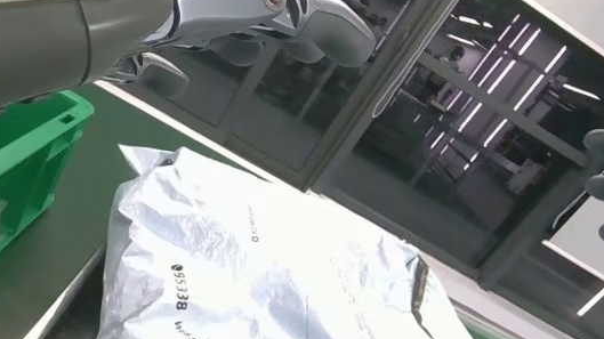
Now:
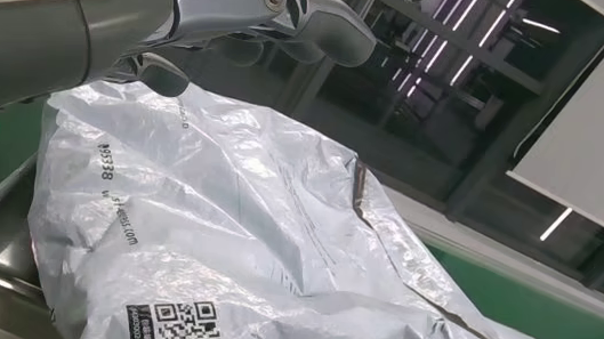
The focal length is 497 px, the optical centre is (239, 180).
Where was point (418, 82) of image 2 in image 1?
[451, 142]
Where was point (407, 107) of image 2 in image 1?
[439, 166]
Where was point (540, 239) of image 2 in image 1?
[578, 314]
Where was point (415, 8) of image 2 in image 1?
[451, 68]
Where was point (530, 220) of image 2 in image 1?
[567, 294]
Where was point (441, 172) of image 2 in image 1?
[475, 237]
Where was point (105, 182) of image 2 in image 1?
[179, 312]
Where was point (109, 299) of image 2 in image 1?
out of view
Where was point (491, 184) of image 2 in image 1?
[527, 253]
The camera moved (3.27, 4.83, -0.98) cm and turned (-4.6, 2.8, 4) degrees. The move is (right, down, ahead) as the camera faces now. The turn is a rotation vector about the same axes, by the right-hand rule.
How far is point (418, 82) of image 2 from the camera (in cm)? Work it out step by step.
Same point in image 1: (451, 142)
Lens distortion: small
With the camera's turn undone = (451, 142) rotated by (4.6, -2.8, -4) degrees = (420, 89)
Disparity in y = 89 - 82 = 7 px, too small to triangulate
Depth ~ 267.8 cm
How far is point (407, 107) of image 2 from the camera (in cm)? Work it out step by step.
Same point in image 1: (439, 166)
Lens distortion: small
With the camera's turn undone = (439, 166) rotated by (4.6, -2.8, -4) degrees = (410, 114)
Disparity in y = 114 - 107 = 7 px, too small to triangulate
Depth ~ 274.3 cm
